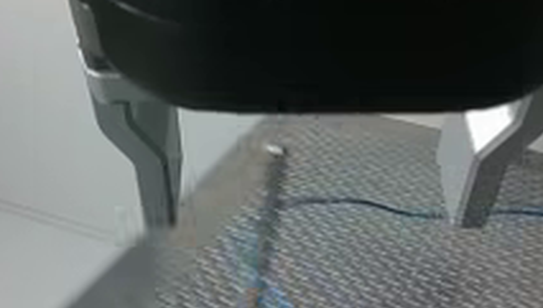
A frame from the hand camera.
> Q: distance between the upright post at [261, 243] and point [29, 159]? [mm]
Close to 1390 mm.
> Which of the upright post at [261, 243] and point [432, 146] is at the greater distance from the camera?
The more distant is point [432, 146].
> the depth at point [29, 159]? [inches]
Somewhere near 70.3 in.
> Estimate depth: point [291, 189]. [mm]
762 mm.
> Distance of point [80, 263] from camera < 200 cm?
Yes
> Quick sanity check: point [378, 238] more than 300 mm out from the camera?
Yes
